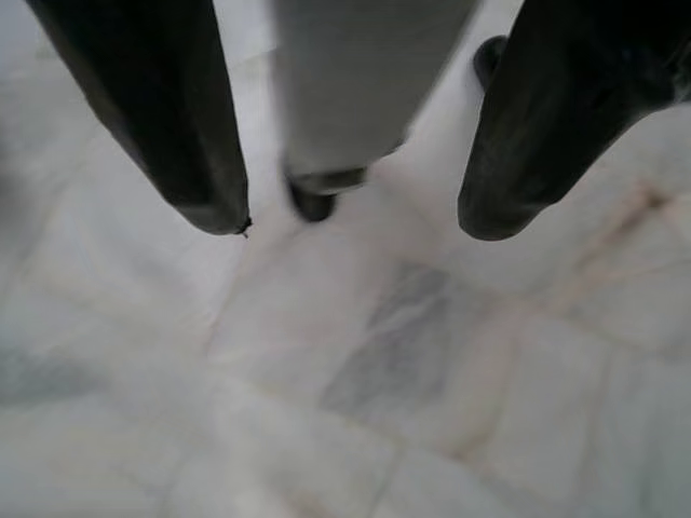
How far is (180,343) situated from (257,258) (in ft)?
0.523

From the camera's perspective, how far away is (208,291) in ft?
1.975

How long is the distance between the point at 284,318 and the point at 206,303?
0.110m

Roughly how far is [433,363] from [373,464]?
0.166 meters

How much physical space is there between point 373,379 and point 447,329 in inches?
4.94

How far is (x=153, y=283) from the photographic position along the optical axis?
1.973ft

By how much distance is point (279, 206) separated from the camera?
23.78 inches

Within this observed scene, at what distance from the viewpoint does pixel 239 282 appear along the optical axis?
0.603 metres

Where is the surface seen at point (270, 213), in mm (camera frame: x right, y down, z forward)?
(-106, -72, 604)

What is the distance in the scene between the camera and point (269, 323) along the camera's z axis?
1.982ft

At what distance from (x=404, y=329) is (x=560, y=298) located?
0.231 m

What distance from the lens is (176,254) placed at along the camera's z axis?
0.602 metres

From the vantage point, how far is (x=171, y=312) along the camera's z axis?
601 millimetres

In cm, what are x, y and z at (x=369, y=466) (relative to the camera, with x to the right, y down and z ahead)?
(3.2, 28.3, 60.6)

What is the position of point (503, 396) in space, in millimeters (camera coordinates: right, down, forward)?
(223, 187, 615)

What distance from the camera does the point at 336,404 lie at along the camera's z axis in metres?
0.606

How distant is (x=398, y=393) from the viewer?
608 mm

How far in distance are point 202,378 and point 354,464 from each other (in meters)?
0.245
